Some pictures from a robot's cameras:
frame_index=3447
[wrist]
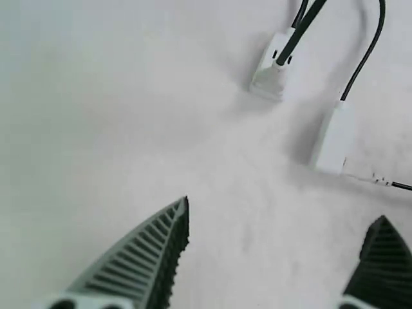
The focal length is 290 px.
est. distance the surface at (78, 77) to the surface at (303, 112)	199 mm.
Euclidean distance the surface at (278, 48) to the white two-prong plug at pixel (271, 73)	37 mm.
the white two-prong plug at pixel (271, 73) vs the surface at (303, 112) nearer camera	The white two-prong plug at pixel (271, 73).
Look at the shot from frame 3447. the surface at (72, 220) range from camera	276 mm.
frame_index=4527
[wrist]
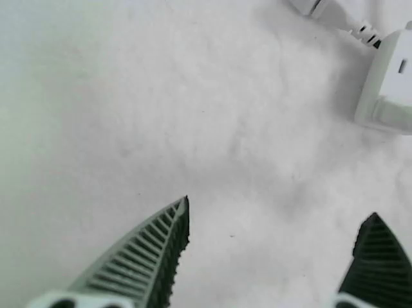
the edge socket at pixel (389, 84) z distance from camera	143 mm.
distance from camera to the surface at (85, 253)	175 mm.
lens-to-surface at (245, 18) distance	179 mm.
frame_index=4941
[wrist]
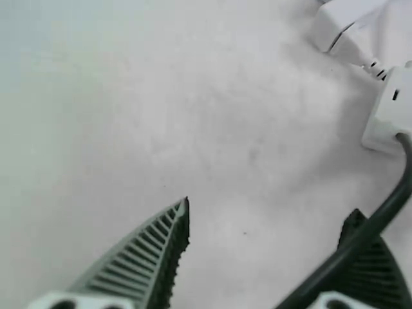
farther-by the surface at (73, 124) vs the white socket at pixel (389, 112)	47 mm.
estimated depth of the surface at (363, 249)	89 mm.
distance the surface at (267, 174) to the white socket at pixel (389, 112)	77 mm.
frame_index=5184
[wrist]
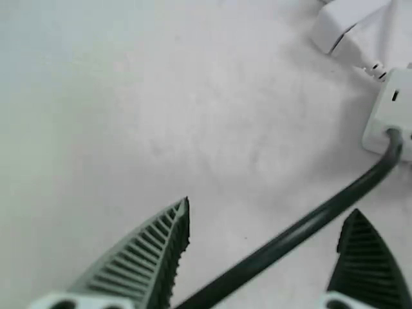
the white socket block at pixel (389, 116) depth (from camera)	167 mm.
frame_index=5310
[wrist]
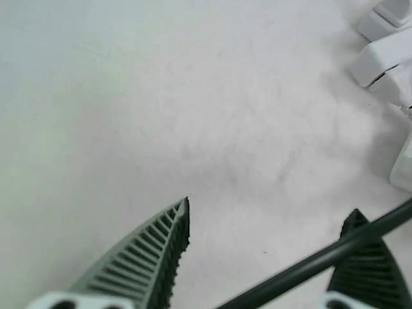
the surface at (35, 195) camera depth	205 mm.
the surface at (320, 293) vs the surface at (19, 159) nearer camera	The surface at (320, 293).
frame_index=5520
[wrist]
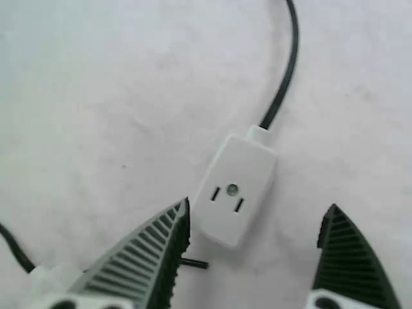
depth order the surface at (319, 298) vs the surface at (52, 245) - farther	The surface at (52, 245).
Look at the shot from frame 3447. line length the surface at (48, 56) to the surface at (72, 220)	153 mm.
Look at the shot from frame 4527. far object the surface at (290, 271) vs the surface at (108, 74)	The surface at (108, 74).
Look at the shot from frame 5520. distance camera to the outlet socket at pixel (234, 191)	134 mm.
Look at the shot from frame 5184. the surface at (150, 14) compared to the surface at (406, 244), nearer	The surface at (406, 244).
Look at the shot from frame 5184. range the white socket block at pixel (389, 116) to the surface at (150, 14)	187 mm.
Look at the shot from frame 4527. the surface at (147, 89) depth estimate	182 mm.
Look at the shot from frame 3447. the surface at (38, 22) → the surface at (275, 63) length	219 mm.
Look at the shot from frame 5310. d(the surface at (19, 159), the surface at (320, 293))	223 mm.
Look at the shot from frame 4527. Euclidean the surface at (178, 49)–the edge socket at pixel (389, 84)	118 mm.
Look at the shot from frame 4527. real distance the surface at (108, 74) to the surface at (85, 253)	112 mm.
